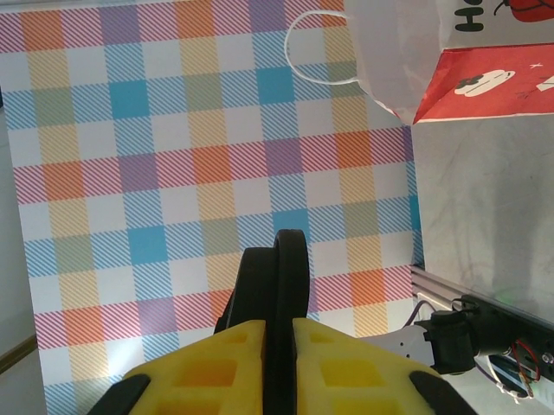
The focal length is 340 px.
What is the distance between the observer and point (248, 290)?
0.356 ft

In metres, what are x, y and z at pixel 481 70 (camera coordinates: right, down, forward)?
(0.152, -0.101, 0.245)

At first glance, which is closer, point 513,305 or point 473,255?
point 513,305

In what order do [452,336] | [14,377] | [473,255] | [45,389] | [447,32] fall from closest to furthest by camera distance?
[447,32]
[452,336]
[473,255]
[45,389]
[14,377]

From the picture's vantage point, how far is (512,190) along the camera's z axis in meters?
0.503

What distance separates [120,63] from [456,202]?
0.802m

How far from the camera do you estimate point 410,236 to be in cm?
86.5

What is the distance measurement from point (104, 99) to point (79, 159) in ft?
0.505

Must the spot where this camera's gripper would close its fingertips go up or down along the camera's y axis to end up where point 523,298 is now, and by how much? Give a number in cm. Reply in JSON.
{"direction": "down", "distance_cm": 10.1}

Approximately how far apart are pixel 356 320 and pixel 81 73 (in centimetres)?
89.8

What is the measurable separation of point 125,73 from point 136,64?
34 mm

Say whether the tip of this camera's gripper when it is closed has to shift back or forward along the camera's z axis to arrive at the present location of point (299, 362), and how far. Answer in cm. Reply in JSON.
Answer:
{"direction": "back", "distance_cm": 2.5}

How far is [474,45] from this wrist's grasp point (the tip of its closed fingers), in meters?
0.220

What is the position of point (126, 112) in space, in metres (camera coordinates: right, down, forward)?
(-0.348, -0.229, 0.807)

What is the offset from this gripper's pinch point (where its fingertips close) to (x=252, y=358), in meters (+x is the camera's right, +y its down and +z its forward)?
(-0.006, -0.004, -0.024)

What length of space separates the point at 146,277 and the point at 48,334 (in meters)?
0.268

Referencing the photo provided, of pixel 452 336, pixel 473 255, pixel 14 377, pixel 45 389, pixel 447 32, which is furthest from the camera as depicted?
pixel 14 377

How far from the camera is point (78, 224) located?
2.643ft

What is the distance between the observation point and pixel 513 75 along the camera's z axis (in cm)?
26.0

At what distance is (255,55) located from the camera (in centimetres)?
82.3

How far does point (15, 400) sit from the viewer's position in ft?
6.871

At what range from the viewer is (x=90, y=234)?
80.8 centimetres

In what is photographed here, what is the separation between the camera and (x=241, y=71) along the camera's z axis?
32.38 inches

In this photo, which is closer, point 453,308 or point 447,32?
point 447,32

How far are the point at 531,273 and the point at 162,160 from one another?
29.50 inches

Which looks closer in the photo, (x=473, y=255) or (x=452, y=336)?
(x=452, y=336)

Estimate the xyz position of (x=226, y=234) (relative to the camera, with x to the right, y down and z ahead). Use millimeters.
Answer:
(-114, 63, 831)
